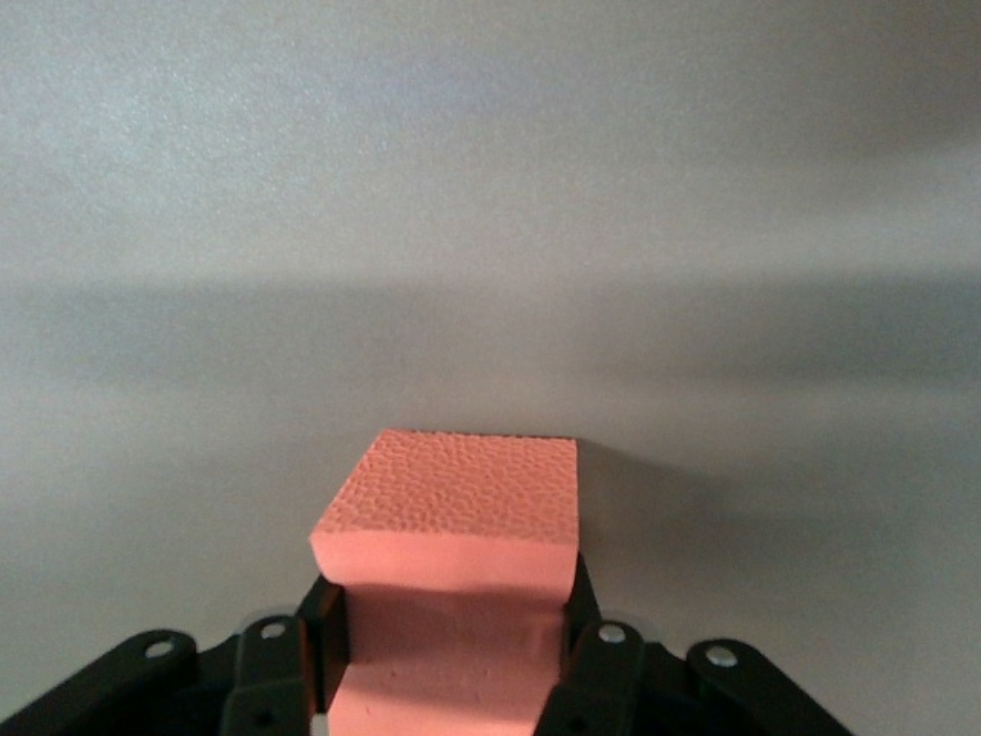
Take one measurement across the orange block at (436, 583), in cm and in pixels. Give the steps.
Physical span: about 5.3 cm
Edges: (339, 583), (570, 583)
Span in pixels = 570 - 339 = 231 px
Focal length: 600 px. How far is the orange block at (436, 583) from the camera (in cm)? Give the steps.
Distance from the camera = focal length * physical span / span in pixels = 600 * 5.3 / 231 = 13.8 cm
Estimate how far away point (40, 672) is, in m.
0.215
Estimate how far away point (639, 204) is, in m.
0.159
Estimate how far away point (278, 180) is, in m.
0.163
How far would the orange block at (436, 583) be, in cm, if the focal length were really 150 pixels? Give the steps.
Distance from the camera = focal length * physical span / span in pixels = 150 * 5.3 / 231 = 3.4 cm
